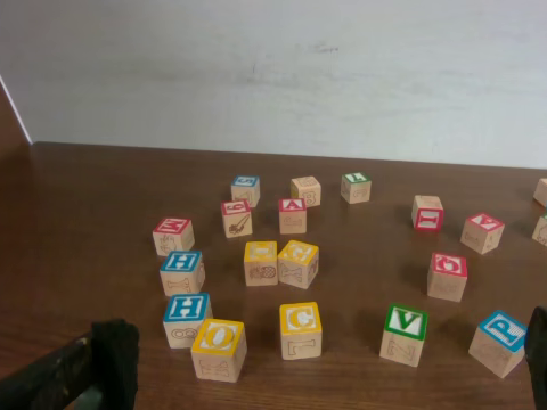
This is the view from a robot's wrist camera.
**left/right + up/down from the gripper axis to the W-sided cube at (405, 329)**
right: 6.3cm / down: 13.2cm

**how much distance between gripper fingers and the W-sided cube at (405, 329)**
about 20.1cm

